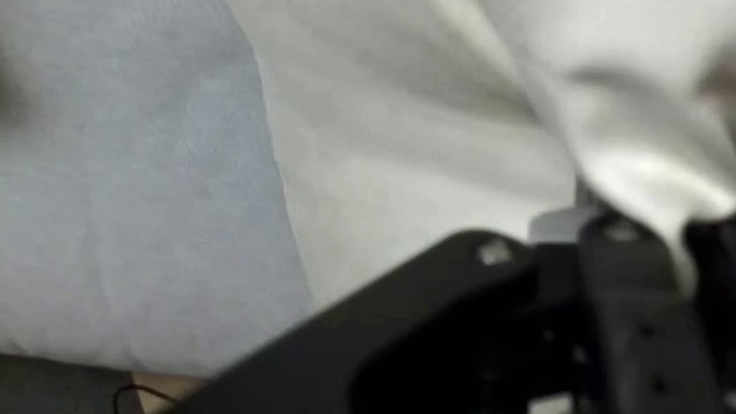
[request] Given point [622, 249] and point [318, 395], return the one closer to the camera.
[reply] point [318, 395]
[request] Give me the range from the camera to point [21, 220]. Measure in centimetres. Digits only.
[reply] 59.7
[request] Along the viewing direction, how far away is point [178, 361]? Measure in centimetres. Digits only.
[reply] 62.5
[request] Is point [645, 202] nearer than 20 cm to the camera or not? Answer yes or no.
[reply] Yes.
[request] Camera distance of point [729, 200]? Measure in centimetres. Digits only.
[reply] 13.3
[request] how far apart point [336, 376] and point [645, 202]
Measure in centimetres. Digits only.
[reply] 5.8
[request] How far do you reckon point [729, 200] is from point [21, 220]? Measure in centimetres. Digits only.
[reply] 53.6
